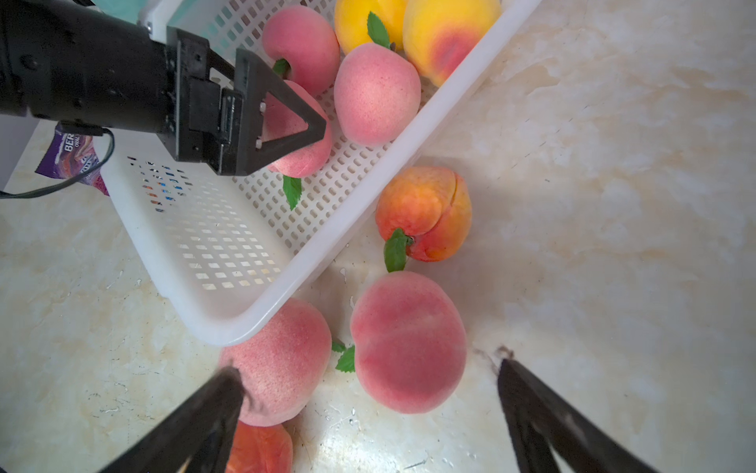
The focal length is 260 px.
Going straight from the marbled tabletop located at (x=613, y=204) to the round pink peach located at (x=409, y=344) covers 197 mm.
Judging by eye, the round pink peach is 155 mm from the camera.
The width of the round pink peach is 71 mm.
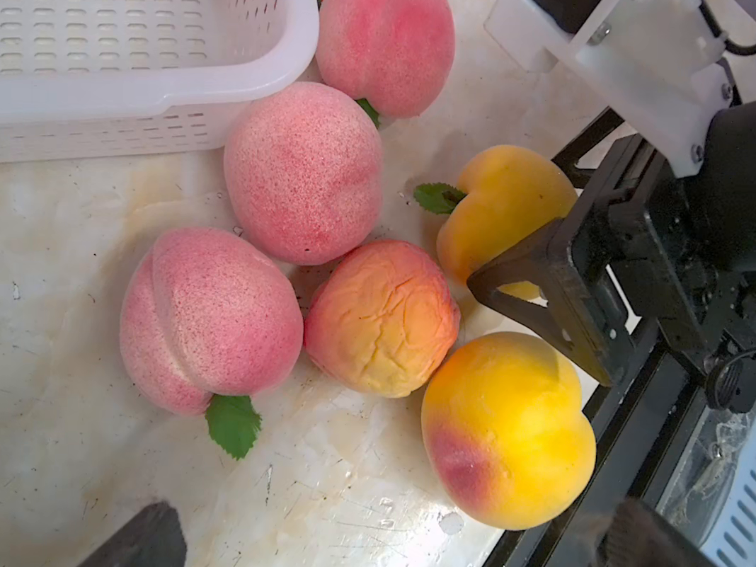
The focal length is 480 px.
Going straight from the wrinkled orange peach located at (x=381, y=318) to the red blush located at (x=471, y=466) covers 70 mm.
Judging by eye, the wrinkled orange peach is 205 mm from the camera.
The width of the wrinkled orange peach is 63 mm.
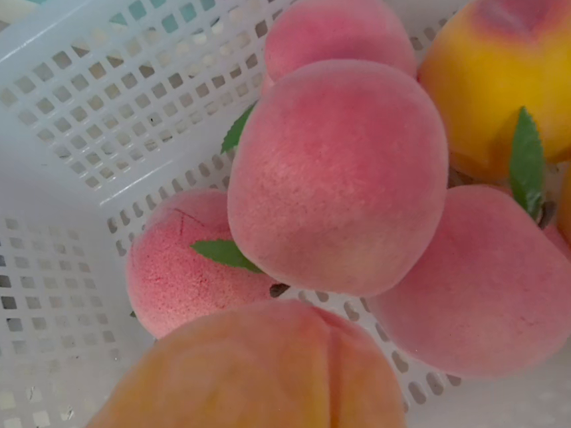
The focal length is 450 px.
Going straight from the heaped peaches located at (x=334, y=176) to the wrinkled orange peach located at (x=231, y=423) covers 83 mm.
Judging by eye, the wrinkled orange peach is 74 mm from the camera.
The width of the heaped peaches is 70 mm.
